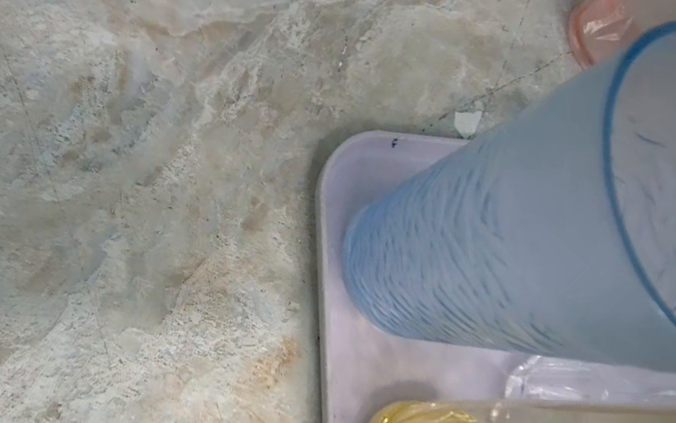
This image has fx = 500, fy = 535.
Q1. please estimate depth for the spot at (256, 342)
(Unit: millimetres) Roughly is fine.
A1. About 227 mm.

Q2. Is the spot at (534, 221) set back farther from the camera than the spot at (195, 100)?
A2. No.

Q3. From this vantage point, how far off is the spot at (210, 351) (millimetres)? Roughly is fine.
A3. About 216 mm.

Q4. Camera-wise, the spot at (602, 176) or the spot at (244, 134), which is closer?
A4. The spot at (602, 176).

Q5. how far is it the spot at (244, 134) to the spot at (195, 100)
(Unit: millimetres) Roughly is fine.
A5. About 28 mm.

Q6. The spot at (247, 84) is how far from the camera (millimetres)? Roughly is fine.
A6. About 251 mm.

